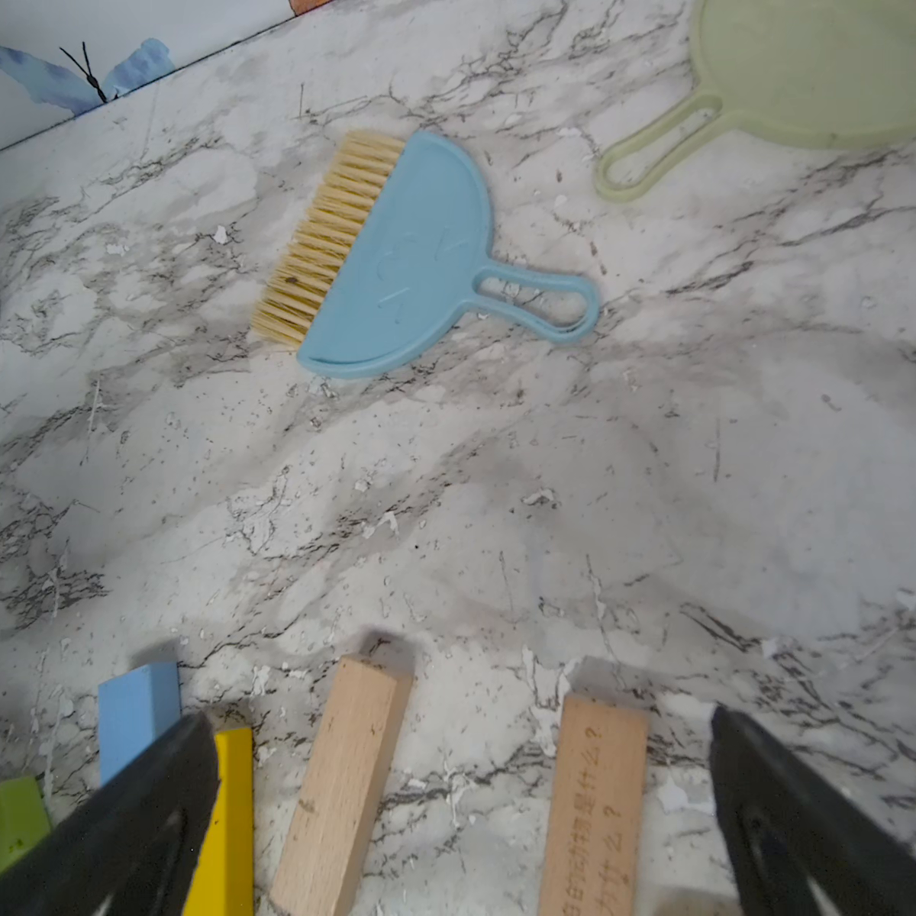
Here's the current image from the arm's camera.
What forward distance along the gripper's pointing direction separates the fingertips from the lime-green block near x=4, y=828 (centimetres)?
5.6

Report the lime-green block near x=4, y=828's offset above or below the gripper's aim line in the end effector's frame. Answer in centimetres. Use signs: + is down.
12.7

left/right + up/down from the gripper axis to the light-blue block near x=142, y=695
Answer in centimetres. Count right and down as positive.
-12.4, 8.4

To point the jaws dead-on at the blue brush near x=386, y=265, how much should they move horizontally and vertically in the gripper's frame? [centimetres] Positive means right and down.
-3.1, -5.5

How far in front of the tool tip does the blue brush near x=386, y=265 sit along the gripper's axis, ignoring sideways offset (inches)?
7.4

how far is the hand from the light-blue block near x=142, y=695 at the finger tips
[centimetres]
17.0

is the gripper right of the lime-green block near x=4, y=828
Yes

